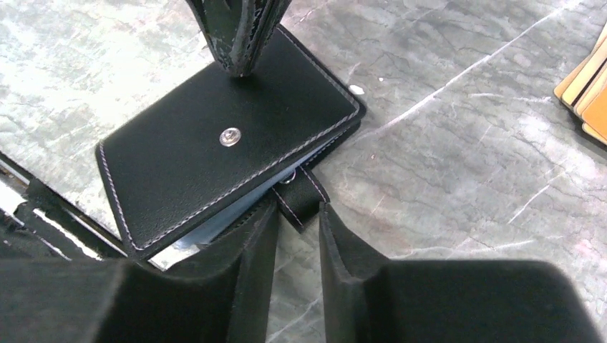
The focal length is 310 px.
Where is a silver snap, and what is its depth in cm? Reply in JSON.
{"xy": [230, 136], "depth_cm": 12.5}
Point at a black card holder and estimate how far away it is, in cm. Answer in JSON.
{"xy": [184, 182], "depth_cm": 11.8}
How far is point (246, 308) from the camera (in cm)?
7.9
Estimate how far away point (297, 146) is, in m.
0.121
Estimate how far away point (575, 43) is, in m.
0.180
